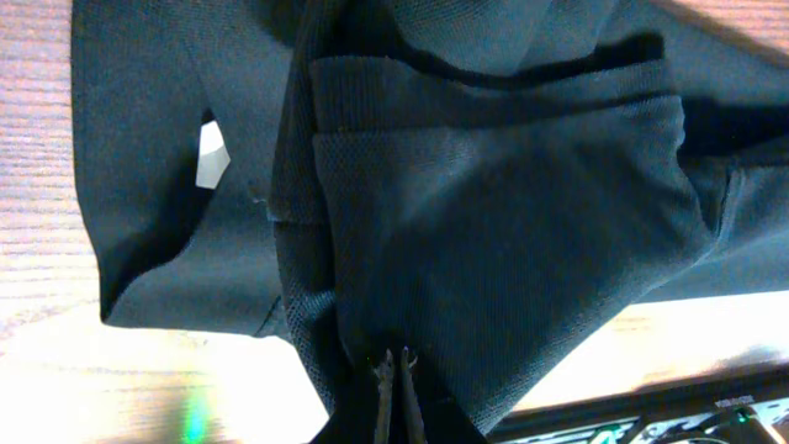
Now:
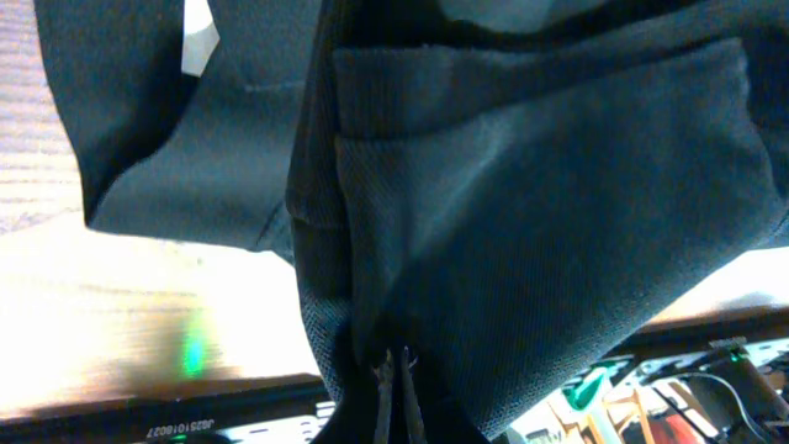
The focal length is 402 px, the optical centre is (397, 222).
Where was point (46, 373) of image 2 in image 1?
out of view
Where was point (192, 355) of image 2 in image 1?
[193, 430]
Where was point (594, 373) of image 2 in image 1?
[600, 436]
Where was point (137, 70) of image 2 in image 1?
[156, 185]
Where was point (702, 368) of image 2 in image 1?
[709, 430]
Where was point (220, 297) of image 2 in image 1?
[223, 375]
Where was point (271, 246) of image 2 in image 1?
[275, 331]
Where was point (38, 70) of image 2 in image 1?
[69, 187]
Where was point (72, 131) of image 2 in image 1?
[94, 235]
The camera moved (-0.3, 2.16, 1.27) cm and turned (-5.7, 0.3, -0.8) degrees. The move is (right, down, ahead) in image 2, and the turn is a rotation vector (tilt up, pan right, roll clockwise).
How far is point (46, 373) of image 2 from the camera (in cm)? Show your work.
Same point in image 1: out of view, so can't triangulate
Estimated depth ≈ 25.1 cm
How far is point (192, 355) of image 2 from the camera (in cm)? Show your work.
Same point in image 1: (193, 430)
Lens distortion: small
Corrected for the turn = (193, 430) rotated by (5.7, -0.3, 0.8) degrees = (197, 379)
Disparity in y = 379 - 355 = 24 px
Pixels from centre = 379 - 222 = 157 px
Depth = (focal length × move down - pixels from centre × move ahead) / disparity = (402 × 2.16 - 157 × 1.27) / 24 = (868.32 - 199.39) / 24 = 668.93 / 24 = 27.9 cm
